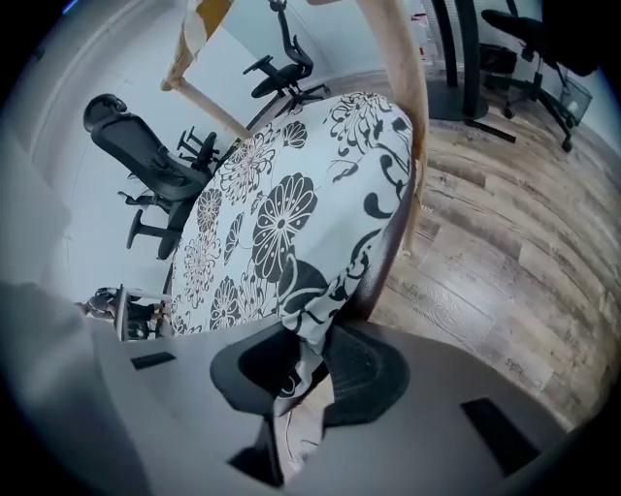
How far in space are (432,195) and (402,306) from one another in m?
0.42

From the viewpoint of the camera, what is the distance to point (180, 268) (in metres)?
0.23

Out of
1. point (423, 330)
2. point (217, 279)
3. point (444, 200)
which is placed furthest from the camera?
point (444, 200)

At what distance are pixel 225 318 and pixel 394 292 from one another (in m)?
0.49

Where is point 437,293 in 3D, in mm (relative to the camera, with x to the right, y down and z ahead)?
(406, 168, 370)

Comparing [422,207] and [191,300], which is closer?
[191,300]

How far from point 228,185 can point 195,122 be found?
2.54 meters

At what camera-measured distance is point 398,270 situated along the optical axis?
45.8 centimetres

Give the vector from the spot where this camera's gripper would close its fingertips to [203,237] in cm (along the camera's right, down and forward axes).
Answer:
(-18.8, -5.8, 12.8)

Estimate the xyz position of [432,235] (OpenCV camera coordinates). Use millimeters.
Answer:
(421, -16, 423)

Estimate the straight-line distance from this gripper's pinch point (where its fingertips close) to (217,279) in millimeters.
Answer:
140

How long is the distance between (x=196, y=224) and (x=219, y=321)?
20.5 cm

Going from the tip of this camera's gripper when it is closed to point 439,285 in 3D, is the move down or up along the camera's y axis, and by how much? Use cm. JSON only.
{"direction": "down", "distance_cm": 9.1}

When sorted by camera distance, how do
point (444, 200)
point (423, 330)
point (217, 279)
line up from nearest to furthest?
point (217, 279) → point (423, 330) → point (444, 200)

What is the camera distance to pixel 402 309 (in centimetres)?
41.4

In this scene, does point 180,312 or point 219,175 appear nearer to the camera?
point 180,312

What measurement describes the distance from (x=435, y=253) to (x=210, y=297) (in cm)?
60.6

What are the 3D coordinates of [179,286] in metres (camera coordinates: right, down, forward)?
(-0.241, 0.085, 0.214)

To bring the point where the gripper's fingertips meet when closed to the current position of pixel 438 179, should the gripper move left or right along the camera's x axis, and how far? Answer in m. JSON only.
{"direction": "right", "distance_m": 0.508}

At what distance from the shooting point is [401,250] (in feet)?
1.54

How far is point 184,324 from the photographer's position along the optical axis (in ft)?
0.57

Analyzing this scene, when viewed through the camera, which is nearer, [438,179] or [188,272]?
[188,272]

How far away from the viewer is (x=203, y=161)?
60.15 inches

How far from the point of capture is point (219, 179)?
0.25 meters

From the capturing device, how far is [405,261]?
0.45 metres

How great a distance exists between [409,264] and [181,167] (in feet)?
3.77

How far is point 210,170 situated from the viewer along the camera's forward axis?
77.5cm
